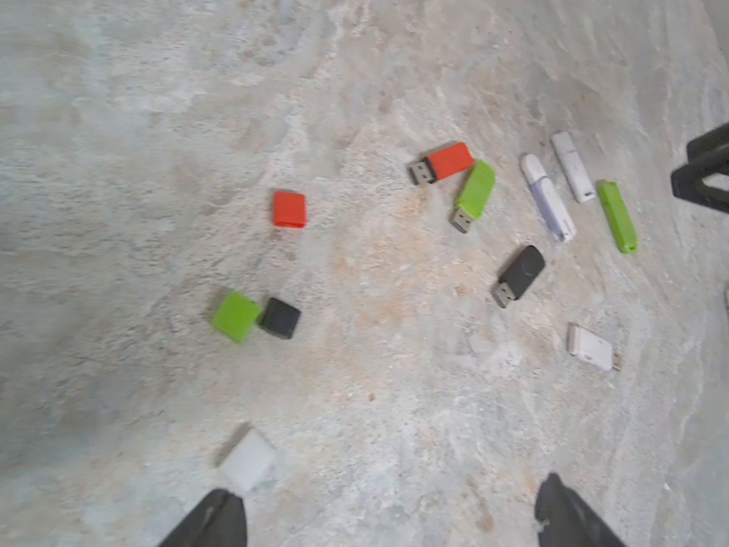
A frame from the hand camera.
Is the small green cover @ <235, 318> to your left, gripper-wise?
Yes.
The green usb drive @ <471, 202> sits on which side of the fingers, left or right?
Right.
Tell me which way, left or right, the TCP should go for the white usb drive @ <583, 188>.
Right.
